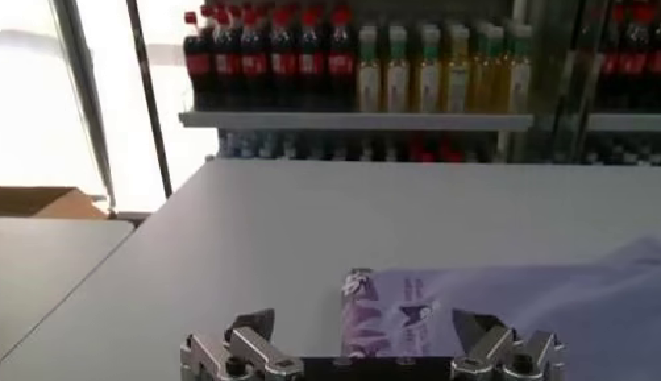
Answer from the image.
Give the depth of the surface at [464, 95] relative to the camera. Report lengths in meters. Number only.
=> 1.066
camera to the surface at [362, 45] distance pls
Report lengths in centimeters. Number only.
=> 105.4
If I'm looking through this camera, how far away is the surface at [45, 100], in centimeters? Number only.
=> 188.8
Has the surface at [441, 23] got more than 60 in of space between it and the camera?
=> no
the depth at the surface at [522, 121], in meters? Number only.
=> 1.051
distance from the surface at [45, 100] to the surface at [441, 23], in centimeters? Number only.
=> 168.2
